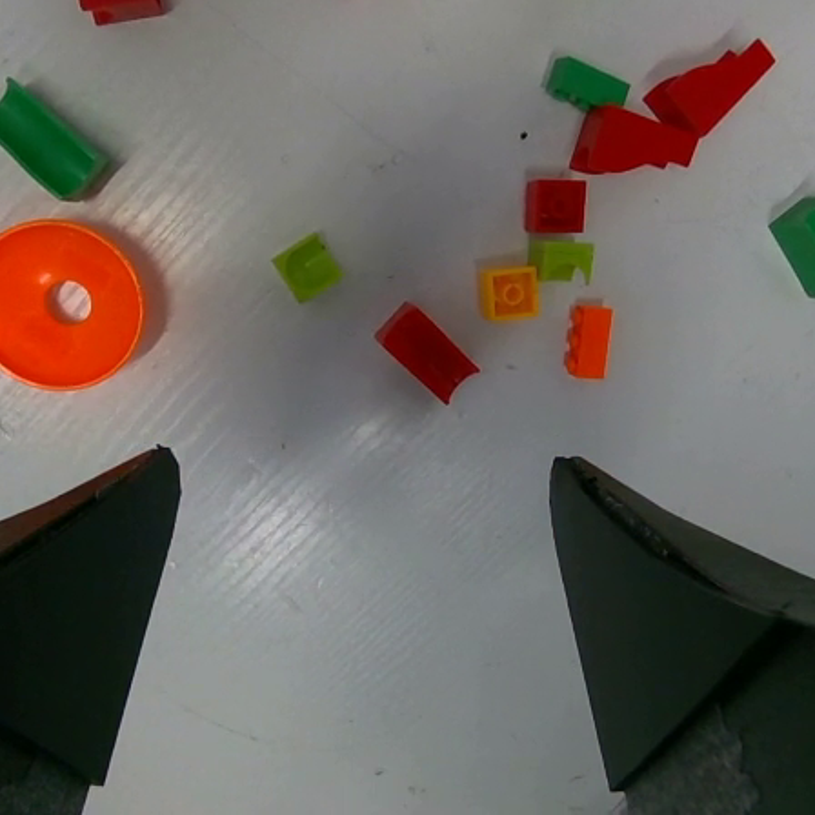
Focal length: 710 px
> If the image were displayed upside down on a monitor, which of the orange lego at [588, 341] or the green brick at [577, 82] would a viewer see further up the screen?
The orange lego.
> Suppose a haze effect is added that grows stronger toward the top of the picture; which of the green brick at [577, 82] or the orange lego at [588, 341] looks hazier?
The green brick.
